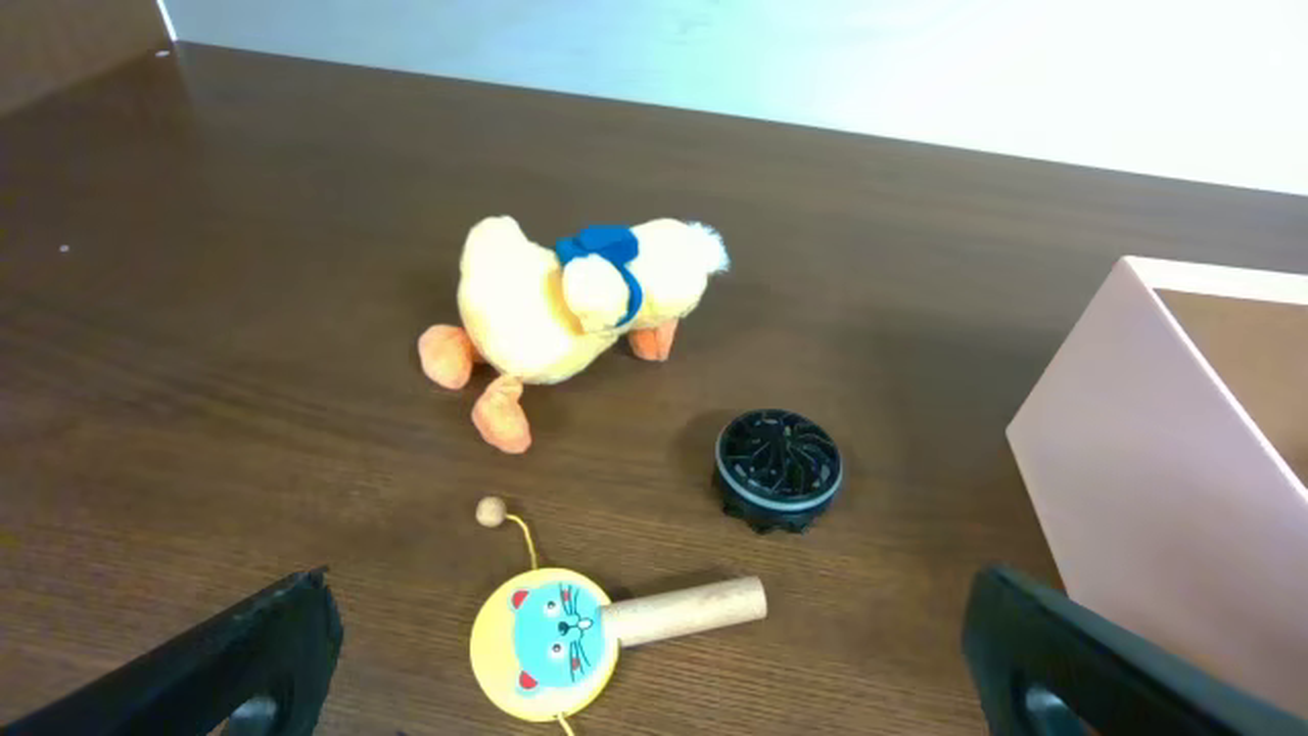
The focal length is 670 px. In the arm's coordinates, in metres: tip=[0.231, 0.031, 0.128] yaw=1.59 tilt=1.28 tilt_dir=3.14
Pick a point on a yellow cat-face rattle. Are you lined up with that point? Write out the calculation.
Yellow cat-face rattle: at (546, 634)
Where the gripper would land if lowered vertically: below the image
Error right in the image ≈ -0.026 m
Error up in the image ≈ 0.055 m
Image right, in the arm's axes = (cos(yaw), sin(yaw)) = (cos(1.59), sin(1.59)) = (-0.019, 1.000)
Image up, in the arm's axes = (-sin(yaw), cos(yaw)) = (-1.000, -0.019)
Move = error right × image right + error up × image up = -0.026 × (-0.019, 1.000) + 0.055 × (-1.000, -0.019) = (-0.055, -0.027) m
Target = tip + move = (0.231, 0.031) + (-0.055, -0.027) = (0.176, 0.004) m
Length of the move = √((-0.055)² + (-0.027)²) = 0.061 m
Lined up (within 0.02 m)? 0.061 ≥ 0.02, so no
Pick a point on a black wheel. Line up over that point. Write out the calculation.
Black wheel: at (779, 465)
Where the gripper would land if lowered vertically: below the image
Error right in the image ≈ 0.060 m
Error up in the image ≈ 0.124 m
Image right, in the arm's axes = (cos(yaw), sin(yaw)) = (cos(1.59), sin(1.59)) = (-0.019, 1.000)
Image up, in the arm's axes = (-sin(yaw), cos(yaw)) = (-1.000, -0.019)
Move = error right × image right + error up × image up = 0.060 × (-0.019, 1.000) + 0.124 × (-1.000, -0.019) = (-0.125, 0.058) m
Target = tip + move = (0.231, 0.031) + (-0.125, 0.058) = (0.106, 0.089) m
Length of the move = √((-0.125)² + 0.058²) = 0.138 m
Lined up already (within 0.02 m)? 0.138 ≥ 0.02, so no
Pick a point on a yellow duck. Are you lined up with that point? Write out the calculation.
Yellow duck: at (563, 309)
Where the gripper would land if lowered vertically: below the image
Error right in the image ≈ -0.033 m
Error up in the image ≈ 0.176 m
Image right, in the arm's axes = (cos(yaw), sin(yaw)) = (cos(1.59), sin(1.59)) = (-0.019, 1.000)
Image up, in the arm's axes = (-sin(yaw), cos(yaw)) = (-1.000, -0.019)
Move = error right × image right + error up × image up = -0.033 × (-0.019, 1.000) + 0.176 × (-1.000, -0.019) = (-0.175, -0.036) m
Target = tip + move = (0.231, 0.031) + (-0.175, -0.036) = (0.056, -0.005) m
Length of the move = √((-0.175)² + (-0.036)²) = 0.179 m
Lined up (within 0.02 m)? 0.179 ≥ 0.02, so no
